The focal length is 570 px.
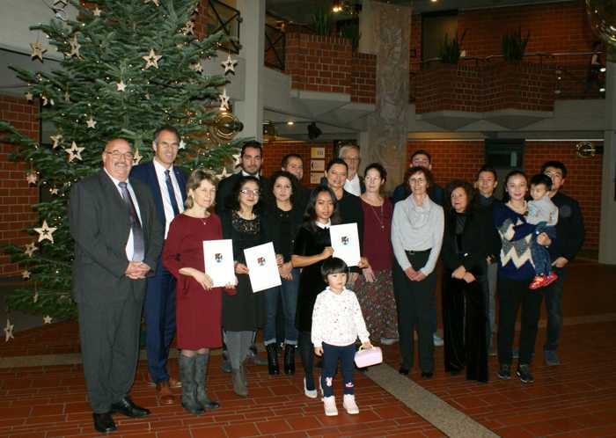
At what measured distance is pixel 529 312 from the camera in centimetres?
512

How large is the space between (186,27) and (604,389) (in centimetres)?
500

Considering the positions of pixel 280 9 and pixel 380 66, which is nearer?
pixel 380 66

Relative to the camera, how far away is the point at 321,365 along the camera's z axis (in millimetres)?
5504

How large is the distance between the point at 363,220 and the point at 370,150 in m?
8.39

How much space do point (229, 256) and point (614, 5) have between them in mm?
2980

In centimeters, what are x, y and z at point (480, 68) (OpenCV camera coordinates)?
(435, -381, 1438)

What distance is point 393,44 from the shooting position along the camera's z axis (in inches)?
503

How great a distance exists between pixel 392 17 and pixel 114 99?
9.21 m

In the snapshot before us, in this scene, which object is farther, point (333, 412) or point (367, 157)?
point (367, 157)

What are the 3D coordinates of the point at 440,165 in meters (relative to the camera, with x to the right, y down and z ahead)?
(4.12, -1.66, 17.72)

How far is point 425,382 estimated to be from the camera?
5.06 metres

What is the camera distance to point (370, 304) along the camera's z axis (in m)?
5.63

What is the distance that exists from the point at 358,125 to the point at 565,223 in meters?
8.28

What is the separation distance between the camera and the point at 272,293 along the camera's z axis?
5.18m

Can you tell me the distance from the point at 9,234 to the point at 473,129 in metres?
11.3

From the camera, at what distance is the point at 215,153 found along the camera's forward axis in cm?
544

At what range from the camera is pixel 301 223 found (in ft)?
16.2

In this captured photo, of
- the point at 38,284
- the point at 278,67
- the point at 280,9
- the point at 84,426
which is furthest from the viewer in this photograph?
the point at 280,9

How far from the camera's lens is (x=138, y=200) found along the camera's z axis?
4.07 meters

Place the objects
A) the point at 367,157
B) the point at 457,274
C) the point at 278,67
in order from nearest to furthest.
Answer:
the point at 457,274
the point at 278,67
the point at 367,157

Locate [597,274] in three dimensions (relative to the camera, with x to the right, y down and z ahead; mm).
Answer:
(6076, 1174, 11961)

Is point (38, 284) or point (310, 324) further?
point (38, 284)
